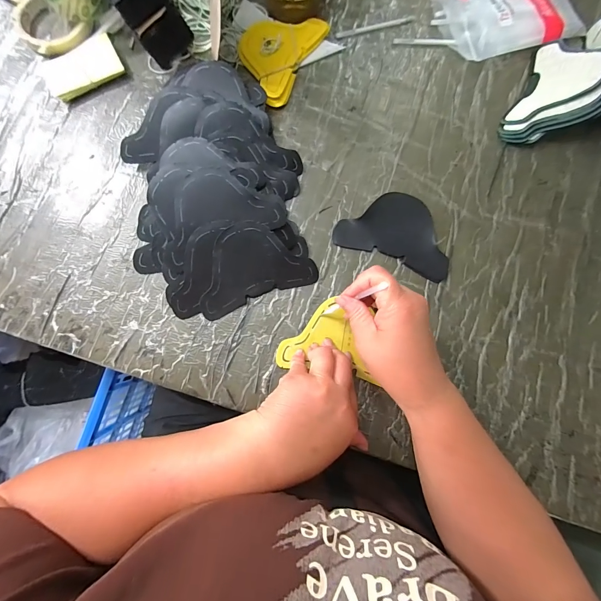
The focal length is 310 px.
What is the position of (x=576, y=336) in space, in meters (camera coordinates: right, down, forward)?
(0.308, 0.037, 0.366)

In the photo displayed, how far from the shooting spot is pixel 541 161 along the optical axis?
39.1 cm

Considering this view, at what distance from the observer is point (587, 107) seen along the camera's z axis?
35.3cm

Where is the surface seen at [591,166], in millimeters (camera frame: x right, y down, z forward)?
(361, -169, 391)

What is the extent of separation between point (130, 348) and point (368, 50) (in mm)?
481

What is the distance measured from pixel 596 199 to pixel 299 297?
38.5 cm

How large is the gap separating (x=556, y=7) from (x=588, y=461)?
54.8cm

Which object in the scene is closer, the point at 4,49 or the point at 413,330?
the point at 413,330

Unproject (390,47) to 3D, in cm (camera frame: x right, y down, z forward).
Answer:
(12.0, -34.3, 40.2)

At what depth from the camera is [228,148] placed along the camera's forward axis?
13.71 inches

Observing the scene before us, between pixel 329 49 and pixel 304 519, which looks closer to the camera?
pixel 304 519

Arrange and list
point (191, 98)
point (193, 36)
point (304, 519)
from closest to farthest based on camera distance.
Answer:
point (304, 519)
point (191, 98)
point (193, 36)

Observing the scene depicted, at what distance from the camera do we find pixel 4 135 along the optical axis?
1.210 feet

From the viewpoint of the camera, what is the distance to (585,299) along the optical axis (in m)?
0.369

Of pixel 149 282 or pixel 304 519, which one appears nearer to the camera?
pixel 304 519

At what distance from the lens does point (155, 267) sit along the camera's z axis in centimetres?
35.3

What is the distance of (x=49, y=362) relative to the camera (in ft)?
2.127

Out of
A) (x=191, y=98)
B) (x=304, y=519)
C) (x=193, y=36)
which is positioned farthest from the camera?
(x=193, y=36)

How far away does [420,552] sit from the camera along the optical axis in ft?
0.779

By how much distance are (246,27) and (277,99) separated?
0.120 metres

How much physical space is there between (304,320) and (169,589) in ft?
0.768

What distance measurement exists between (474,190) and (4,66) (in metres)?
0.630

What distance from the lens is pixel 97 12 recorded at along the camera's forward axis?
0.369 metres
